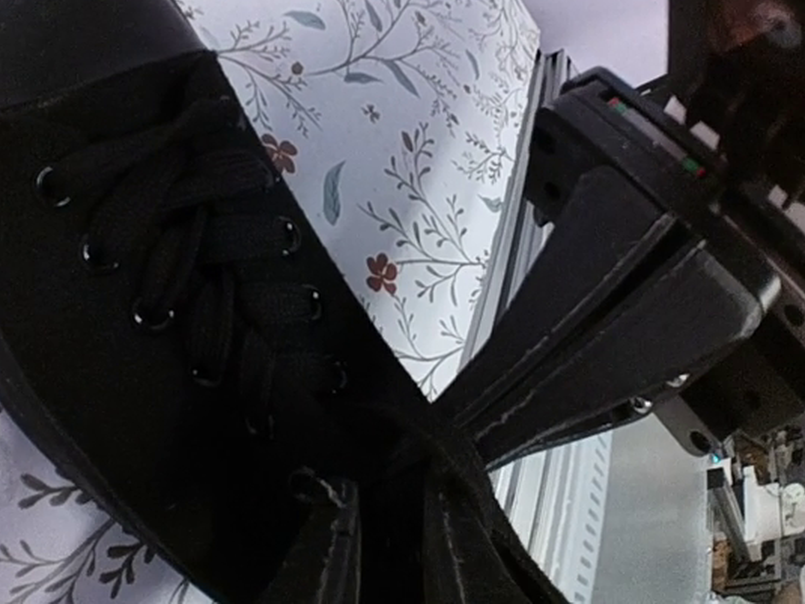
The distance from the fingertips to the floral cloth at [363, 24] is 0.24 metres.
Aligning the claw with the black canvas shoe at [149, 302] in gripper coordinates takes 0.05 metres to the left and 0.04 metres up.
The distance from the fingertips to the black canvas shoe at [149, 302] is 0.06 metres.
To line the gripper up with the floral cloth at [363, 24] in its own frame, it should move 0.02 metres to the left and 0.08 metres up.
